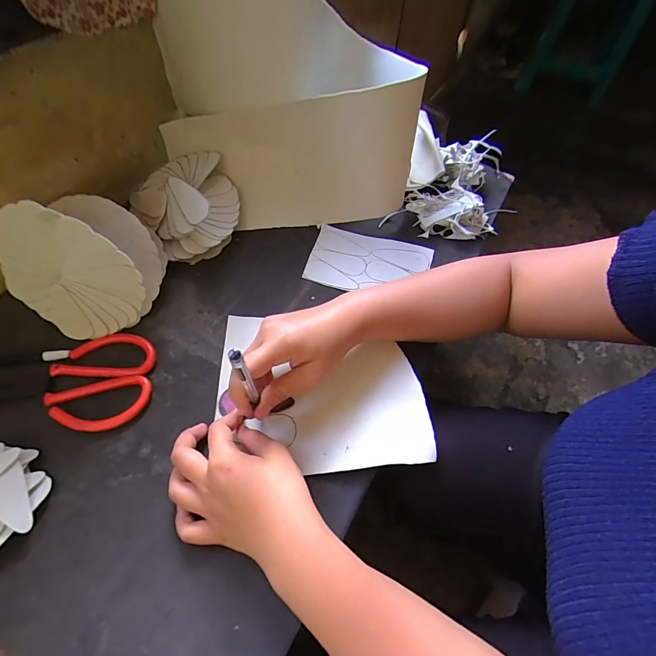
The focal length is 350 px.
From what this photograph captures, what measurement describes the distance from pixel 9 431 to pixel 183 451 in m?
0.174

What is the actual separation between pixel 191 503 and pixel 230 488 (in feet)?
0.149

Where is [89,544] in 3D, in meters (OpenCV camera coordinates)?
(-0.187, 0.170, 0.276)

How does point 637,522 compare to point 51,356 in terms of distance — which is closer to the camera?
point 637,522

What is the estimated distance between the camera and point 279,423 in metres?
0.337

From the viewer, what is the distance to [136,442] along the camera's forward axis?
324 mm

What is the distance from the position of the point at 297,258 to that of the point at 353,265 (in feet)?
0.237

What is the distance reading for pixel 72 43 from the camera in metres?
0.355

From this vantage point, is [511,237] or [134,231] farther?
[511,237]

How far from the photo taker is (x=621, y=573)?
0.212 meters

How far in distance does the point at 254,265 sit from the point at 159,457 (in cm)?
23.8

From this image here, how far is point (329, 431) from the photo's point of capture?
1.081ft

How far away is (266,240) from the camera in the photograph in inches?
18.27

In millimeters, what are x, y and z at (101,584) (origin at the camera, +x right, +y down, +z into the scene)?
(-168, 191, 262)

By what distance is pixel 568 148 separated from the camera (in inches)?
55.61

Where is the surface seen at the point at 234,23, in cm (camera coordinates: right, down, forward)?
(-11.0, -35.9, 41.5)

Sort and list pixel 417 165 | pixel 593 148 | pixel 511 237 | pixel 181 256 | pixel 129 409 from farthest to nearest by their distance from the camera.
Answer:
pixel 593 148, pixel 511 237, pixel 417 165, pixel 181 256, pixel 129 409

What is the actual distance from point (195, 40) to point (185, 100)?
0.069 m

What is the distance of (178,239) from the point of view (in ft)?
1.367

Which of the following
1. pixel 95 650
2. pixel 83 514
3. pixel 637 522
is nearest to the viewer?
pixel 637 522

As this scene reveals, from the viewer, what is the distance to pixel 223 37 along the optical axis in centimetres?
42.9

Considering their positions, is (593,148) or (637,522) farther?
(593,148)

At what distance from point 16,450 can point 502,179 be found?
67.9cm
